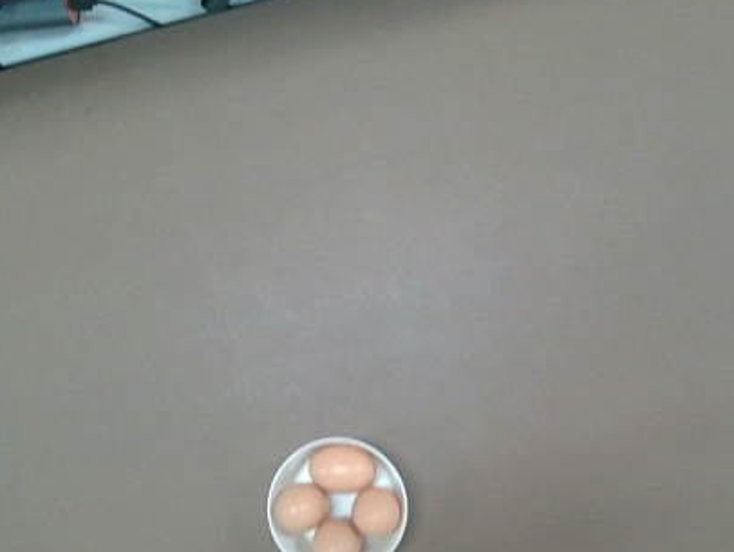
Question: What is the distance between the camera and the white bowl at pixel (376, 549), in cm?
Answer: 60.1 cm.

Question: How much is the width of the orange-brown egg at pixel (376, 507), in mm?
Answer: 40 mm.

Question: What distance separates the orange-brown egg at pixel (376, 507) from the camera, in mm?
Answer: 592 mm.

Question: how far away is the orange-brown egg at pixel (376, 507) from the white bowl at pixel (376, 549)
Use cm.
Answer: 3.9 cm.

